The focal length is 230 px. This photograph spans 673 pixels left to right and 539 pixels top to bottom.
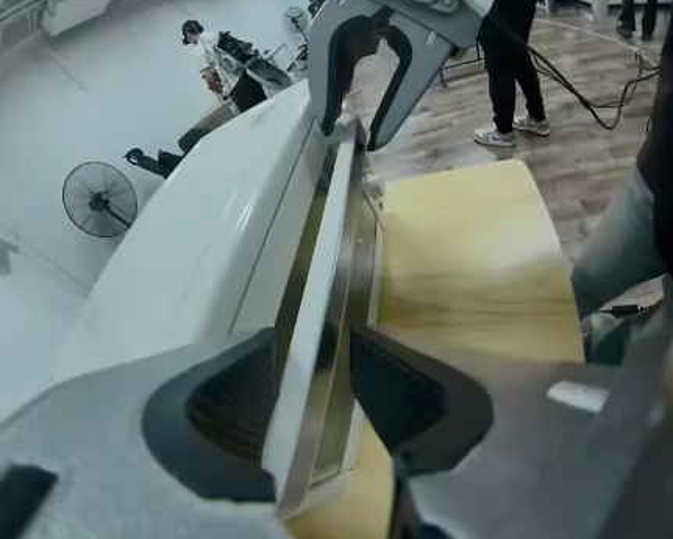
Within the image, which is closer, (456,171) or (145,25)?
(456,171)

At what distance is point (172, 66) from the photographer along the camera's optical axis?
1.926m

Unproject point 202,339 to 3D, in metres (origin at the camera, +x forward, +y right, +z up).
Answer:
(0.106, -0.064, -0.037)

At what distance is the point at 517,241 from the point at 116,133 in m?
3.243

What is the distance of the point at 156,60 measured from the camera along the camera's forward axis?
173.1 cm

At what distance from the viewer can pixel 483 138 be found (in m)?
1.215

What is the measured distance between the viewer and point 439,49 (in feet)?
0.369

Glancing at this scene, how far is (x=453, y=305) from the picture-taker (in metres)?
0.313

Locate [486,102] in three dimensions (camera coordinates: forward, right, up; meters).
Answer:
(1.328, 1.158, 1.149)

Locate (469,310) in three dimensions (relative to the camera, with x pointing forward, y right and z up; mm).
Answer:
(302, 174, -58)

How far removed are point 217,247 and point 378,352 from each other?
0.093m

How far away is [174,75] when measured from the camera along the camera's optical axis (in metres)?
1.985

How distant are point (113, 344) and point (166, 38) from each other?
13.573 ft

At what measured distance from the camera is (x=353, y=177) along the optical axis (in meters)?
0.148

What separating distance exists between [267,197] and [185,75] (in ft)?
12.451

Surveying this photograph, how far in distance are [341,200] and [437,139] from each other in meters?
1.656

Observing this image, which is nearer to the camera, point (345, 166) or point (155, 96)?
point (345, 166)

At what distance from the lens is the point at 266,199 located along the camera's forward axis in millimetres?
134

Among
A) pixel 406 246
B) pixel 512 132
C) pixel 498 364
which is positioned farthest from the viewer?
pixel 512 132

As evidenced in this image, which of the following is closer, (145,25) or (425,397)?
(425,397)

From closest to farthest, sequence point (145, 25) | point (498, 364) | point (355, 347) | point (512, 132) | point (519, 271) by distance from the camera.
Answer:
point (498, 364) < point (355, 347) < point (519, 271) < point (512, 132) < point (145, 25)

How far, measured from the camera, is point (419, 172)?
1.356 m

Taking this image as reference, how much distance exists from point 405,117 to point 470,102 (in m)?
1.948
